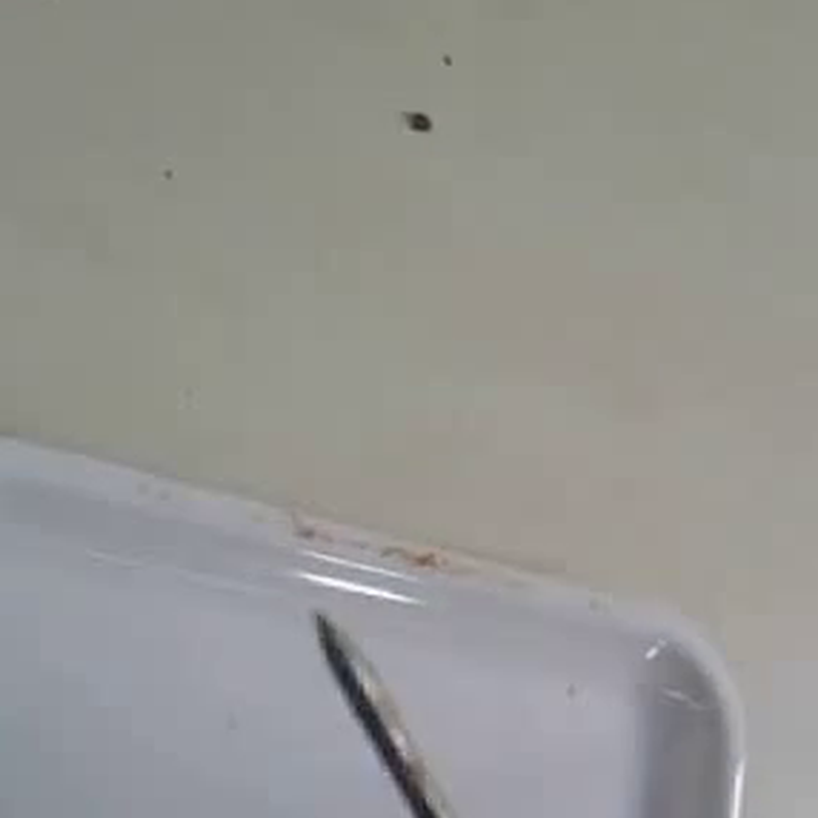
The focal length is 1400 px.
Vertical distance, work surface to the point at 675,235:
0.0 inches
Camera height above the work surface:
10.2 inches
